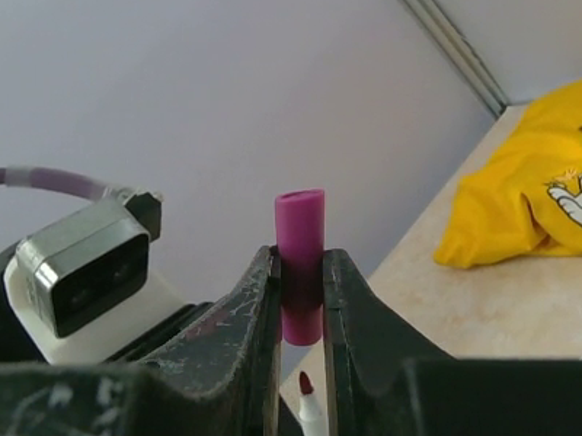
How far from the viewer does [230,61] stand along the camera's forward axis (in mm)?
833

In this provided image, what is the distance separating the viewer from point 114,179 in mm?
795

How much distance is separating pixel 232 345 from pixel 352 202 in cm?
83.2

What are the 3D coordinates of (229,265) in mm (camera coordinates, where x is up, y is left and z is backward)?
(-69, 90, -856)

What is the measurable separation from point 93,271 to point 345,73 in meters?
0.746

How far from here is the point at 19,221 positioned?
754 mm

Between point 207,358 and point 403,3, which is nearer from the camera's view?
point 207,358

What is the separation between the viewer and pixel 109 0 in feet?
2.537

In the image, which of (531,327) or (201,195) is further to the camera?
(201,195)

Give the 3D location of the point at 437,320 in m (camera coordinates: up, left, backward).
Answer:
(-0.121, -0.173, -0.673)

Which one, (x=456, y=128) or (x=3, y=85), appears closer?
(x=3, y=85)

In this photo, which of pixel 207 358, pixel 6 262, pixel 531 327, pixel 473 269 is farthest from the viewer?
pixel 473 269

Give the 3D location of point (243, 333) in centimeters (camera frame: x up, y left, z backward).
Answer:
(-1.8, 0.7, -9.3)

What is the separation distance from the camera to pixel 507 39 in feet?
2.814

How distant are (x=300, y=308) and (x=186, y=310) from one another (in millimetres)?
111

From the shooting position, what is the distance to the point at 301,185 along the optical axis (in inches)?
34.75

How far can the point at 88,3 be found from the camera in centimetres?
76.5

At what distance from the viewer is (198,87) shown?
82.1cm

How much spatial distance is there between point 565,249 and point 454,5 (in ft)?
1.577

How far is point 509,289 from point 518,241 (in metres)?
0.054

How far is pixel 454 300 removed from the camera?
67.6 centimetres

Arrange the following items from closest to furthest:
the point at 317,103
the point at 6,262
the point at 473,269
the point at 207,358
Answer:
the point at 207,358
the point at 6,262
the point at 473,269
the point at 317,103

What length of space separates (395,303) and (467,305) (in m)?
0.132
